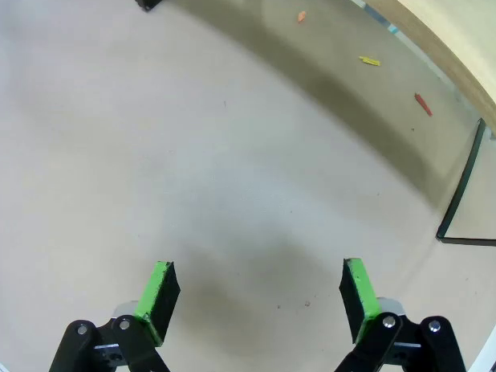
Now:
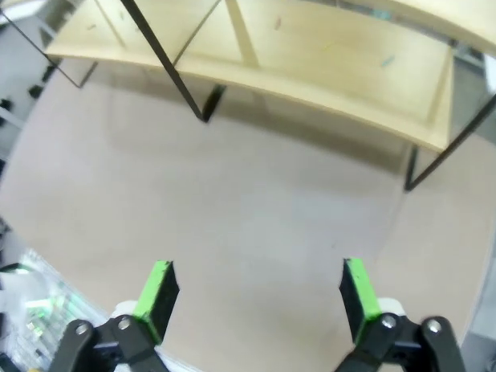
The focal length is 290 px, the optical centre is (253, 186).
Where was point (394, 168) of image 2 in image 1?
[433, 197]
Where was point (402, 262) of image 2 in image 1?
hidden
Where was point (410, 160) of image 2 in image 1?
[454, 195]
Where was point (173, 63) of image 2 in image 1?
out of view
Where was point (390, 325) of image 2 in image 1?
on the gripper
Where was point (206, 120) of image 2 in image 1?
[150, 7]
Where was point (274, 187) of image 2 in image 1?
[230, 165]
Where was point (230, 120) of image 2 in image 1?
[190, 18]
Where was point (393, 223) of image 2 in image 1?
[406, 286]
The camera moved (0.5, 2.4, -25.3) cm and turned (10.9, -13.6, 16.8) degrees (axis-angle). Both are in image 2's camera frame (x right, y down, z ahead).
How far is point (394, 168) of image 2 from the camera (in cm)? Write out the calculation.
In image 1: (433, 197)
Lens distortion: too large to triangulate
Depth by eye ≈ 46.9 cm
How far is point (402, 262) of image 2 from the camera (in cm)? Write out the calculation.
In image 1: hidden, so can't triangulate
Depth by eye ≈ 42.6 cm
